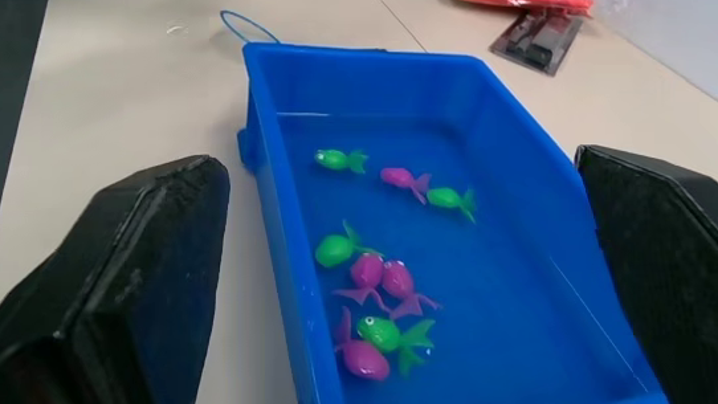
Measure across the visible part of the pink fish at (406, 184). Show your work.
Physical span ≈ 3.3 cm
Endpoints: (381, 179), (427, 189)
Span in pixels = √((427 − 381)² + (189 − 179)²) = 47 px
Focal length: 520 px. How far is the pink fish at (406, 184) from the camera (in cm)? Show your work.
Distance = focal length × physical span ÷ span in pixels = 520 × 3.3 ÷ 47 = 36.5 cm
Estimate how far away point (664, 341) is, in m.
0.072
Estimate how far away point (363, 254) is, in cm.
29.6
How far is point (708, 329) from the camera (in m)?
0.064
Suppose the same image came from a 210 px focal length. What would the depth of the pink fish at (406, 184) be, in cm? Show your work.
Distance = focal length × physical span ÷ span in pixels = 210 × 3.3 ÷ 47 = 14.7 cm
